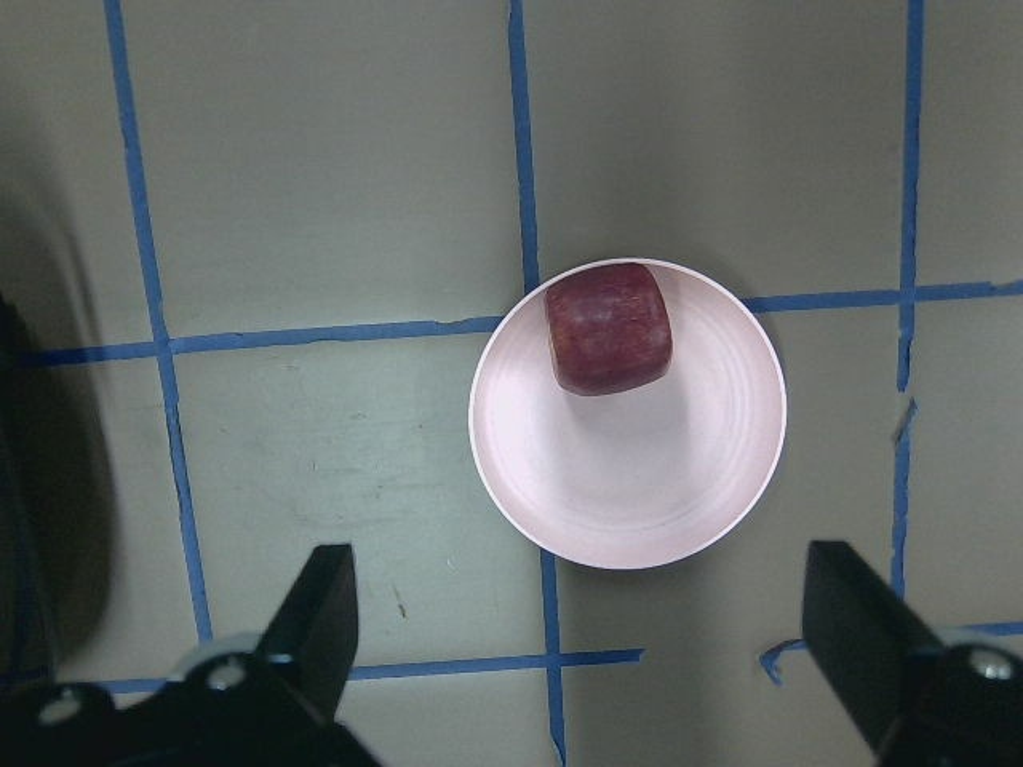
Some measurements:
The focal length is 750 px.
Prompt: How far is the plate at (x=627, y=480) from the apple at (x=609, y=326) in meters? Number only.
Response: 0.136

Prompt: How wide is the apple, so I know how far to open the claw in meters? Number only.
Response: 0.064

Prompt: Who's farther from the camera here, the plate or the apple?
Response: plate

